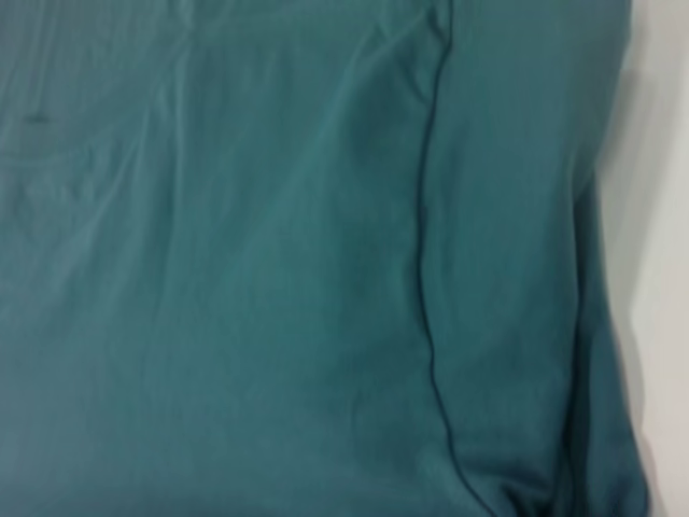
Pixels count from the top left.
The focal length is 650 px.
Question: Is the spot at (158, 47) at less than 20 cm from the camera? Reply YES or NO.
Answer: NO

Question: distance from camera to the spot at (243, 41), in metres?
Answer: 0.327

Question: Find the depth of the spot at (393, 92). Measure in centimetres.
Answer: 27.3

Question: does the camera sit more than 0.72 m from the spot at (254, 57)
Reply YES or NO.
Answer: NO

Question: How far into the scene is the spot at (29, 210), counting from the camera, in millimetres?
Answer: 391

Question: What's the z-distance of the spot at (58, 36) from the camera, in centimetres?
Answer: 43.5

